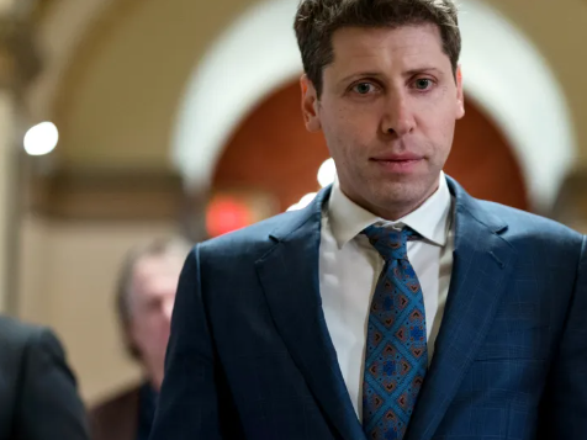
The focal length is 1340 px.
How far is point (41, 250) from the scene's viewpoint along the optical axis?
10392 millimetres

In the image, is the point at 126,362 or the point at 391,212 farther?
the point at 126,362

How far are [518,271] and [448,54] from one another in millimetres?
402

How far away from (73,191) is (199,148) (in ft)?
5.55

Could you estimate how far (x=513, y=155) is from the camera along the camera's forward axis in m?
13.1

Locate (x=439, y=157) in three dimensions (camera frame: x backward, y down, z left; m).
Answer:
(-2.30, -0.11, -0.25)

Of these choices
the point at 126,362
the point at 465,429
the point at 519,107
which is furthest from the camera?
the point at 519,107

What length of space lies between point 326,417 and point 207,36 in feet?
27.7

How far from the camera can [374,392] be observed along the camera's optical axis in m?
2.23

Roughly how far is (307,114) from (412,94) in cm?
28

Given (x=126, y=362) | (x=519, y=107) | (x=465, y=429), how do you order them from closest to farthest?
(x=465, y=429) < (x=126, y=362) < (x=519, y=107)

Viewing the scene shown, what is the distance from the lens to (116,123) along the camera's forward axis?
10.5 meters

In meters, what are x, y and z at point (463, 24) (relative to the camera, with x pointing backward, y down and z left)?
(-11.12, -1.63, -1.41)

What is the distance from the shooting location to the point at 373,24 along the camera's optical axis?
7.63 feet

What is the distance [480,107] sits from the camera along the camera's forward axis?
43.1ft

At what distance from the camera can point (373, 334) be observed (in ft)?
7.44

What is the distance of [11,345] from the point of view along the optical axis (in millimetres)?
3537

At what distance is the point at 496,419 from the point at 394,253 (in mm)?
335

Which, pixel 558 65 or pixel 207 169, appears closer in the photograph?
pixel 558 65

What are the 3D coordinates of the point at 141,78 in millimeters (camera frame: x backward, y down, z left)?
(-10497, -1097, 1176)

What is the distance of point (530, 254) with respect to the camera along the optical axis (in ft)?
7.63

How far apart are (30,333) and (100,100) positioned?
7.08 m

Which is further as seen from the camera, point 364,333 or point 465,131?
point 465,131
